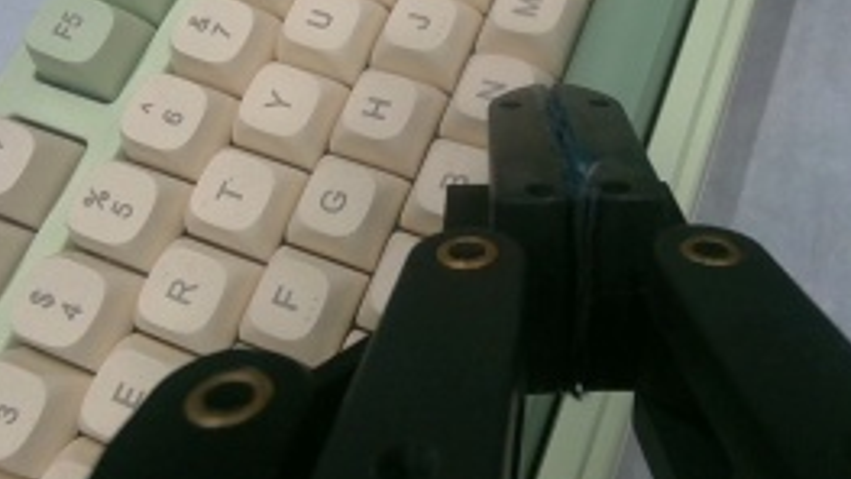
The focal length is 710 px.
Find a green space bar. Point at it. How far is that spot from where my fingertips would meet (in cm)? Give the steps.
Where the fingertips would meet: at (542, 161), depth ≈ 10.8 cm
Green space bar: at (626, 30), depth ≈ 13.0 cm
Ahead = object depth − fingertip depth = 13.0 − 10.8 = 2.2 cm
Right of the fingertips ≈ 1.6 cm
Down from the fingertips ≈ -2.5 cm
Straight-line distance = √(ahead² + right² + down²) = √(2.2² + 1.6² + (-2.5)²) = 3.7 cm
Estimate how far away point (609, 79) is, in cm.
12.7
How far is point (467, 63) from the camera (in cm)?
13.7
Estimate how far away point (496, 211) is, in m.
0.09
